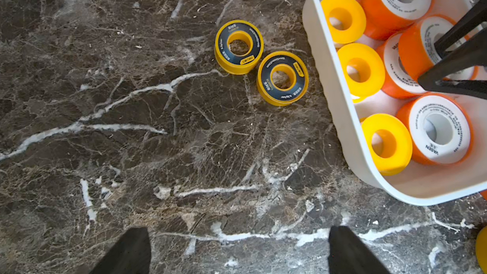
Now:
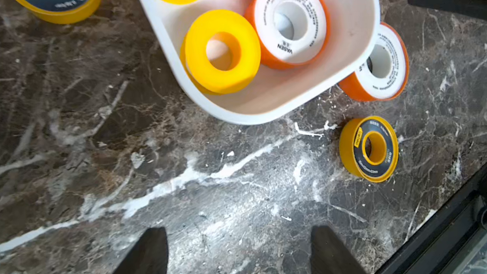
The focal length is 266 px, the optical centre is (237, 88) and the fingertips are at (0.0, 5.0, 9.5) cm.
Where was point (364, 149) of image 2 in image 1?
out of view
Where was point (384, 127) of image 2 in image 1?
out of view
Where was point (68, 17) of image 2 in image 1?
[283, 103]
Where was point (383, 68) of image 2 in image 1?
out of view
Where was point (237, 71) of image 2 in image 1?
[393, 160]
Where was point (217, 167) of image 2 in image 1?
[364, 229]
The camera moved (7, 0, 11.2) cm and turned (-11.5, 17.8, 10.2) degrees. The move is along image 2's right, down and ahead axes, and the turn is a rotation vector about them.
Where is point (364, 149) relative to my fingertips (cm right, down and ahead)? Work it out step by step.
Match in image 1: out of view, so can't triangulate
Depth by eye: about 24.1 cm
Right of the camera: about 11.6 cm
Down from the camera: about 5.2 cm
From the fingertips = (right, down, depth) - fingertips = (11.6, 5.2, 24.1) - (0.0, 5.0, 9.5) = (11.6, 0.2, 14.6) cm
Between the fingers? no
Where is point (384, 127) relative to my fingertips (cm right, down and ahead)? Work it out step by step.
Match in image 1: out of view, so can't triangulate
Depth by eye: about 25.3 cm
Right of the camera: about 14.0 cm
Down from the camera: about 3.5 cm
From the fingertips = (right, down, depth) - fingertips = (14.0, 3.5, 25.3) - (0.0, 5.0, 9.5) = (14.0, -1.5, 15.8) cm
Between the fingers? no
